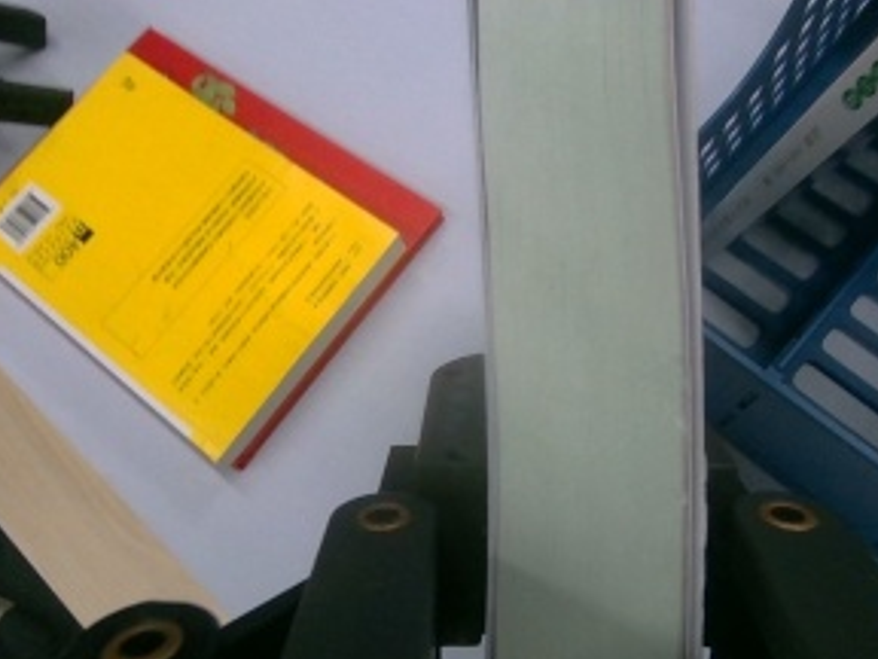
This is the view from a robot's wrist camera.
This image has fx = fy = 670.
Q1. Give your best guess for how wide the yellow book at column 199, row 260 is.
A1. about 144 mm

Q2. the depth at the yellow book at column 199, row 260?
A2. about 351 mm

